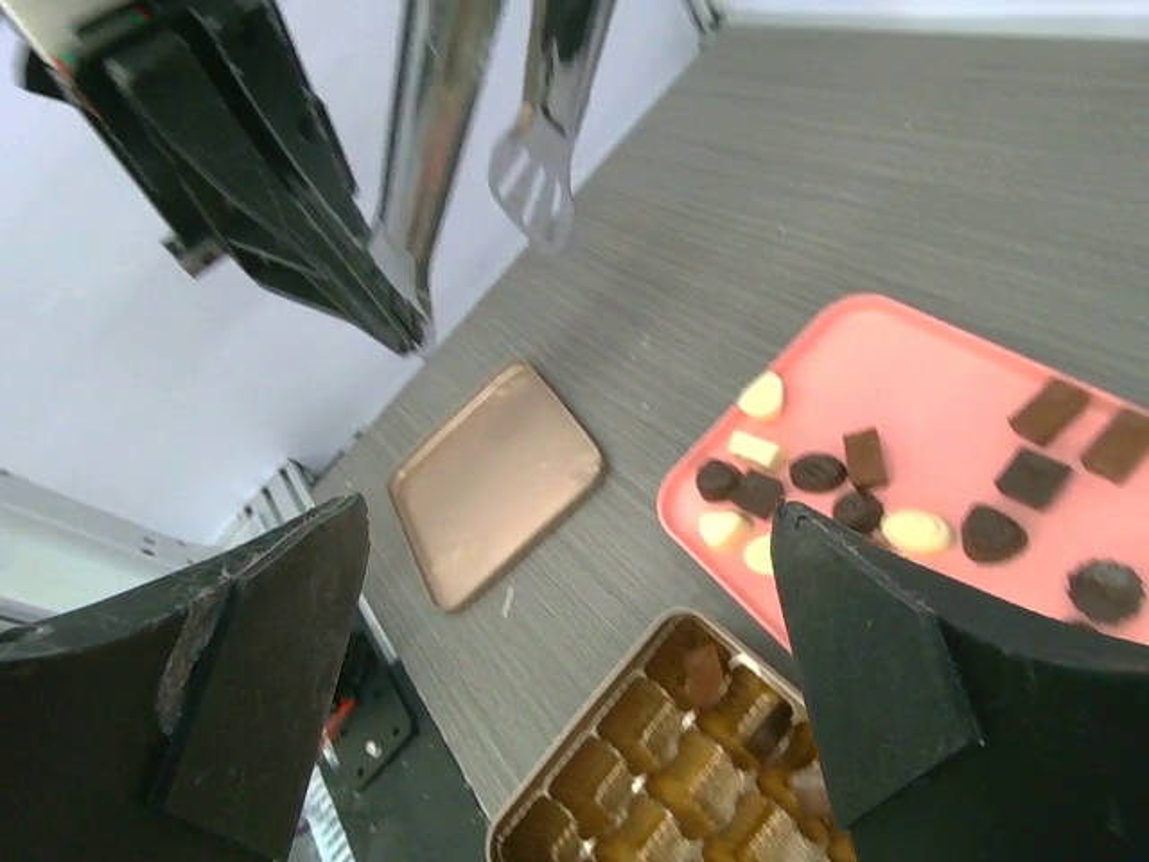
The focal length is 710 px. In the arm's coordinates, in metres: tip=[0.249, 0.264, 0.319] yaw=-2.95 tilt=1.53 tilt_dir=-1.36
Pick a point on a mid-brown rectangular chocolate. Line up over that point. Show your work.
Mid-brown rectangular chocolate: pixel (864, 448)
Spot straight below the gripper: (877, 775)
Offset right in the image ≈ 0.040 m
Offset up in the image ≈ 0.178 m
Image right, in the arm's axes = (cos(yaw), sin(yaw)) = (cos(-2.95), sin(-2.95)) = (-0.982, -0.190)
Image up, in the arm's axes = (-sin(yaw), cos(yaw)) = (0.190, -0.982)
Move = offset right * image right + offset up * image up = 0.040 * (-0.982, -0.190) + 0.178 * (0.190, -0.982) = (-0.005, -0.182) m
Target = tip + move = (0.249, 0.264) + (-0.005, -0.182) = (0.244, 0.082) m
Distance to move = sqrt((-0.005)^2 + (-0.182)^2) = 0.182 m
Lined up already (within 0.02 m)? 0.182 >= 0.02, so no
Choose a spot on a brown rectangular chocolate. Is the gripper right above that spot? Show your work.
Brown rectangular chocolate: pixel (1060, 403)
Spot straight below the gripper: (877, 775)
Offset right in the image ≈ 0.145 m
Offset up in the image ≈ 0.171 m
Image right, in the arm's axes = (cos(yaw), sin(yaw)) = (cos(-2.95), sin(-2.95)) = (-0.982, -0.190)
Image up, in the arm's axes = (-sin(yaw), cos(yaw)) = (0.190, -0.982)
Move = offset right * image right + offset up * image up = 0.145 * (-0.982, -0.190) + 0.171 * (0.190, -0.982) = (-0.110, -0.195) m
Target = tip + move = (0.249, 0.264) + (-0.110, -0.195) = (0.139, 0.069) m
Distance to move = sqrt((-0.110)^2 + (-0.195)^2) = 0.224 m
Lined up (within 0.02 m)? 0.224 >= 0.02, so no
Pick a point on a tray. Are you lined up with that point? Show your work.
Tray: pixel (875, 363)
Spot straight below the gripper: (877, 775)
Offset right in the image ≈ 0.062 m
Offset up in the image ≈ 0.245 m
Image right, in the arm's axes = (cos(yaw), sin(yaw)) = (cos(-2.95), sin(-2.95)) = (-0.982, -0.190)
Image up, in the arm's axes = (-sin(yaw), cos(yaw)) = (0.190, -0.982)
Move = offset right * image right + offset up * image up = 0.062 * (-0.982, -0.190) + 0.245 * (0.190, -0.982) = (-0.014, -0.252) m
Target = tip + move = (0.249, 0.264) + (-0.014, -0.252) = (0.235, 0.012) m
Distance to move = sqrt((-0.014)^2 + (-0.252)^2) = 0.252 m
Lined up (within 0.02 m)? 0.252 >= 0.02, so no
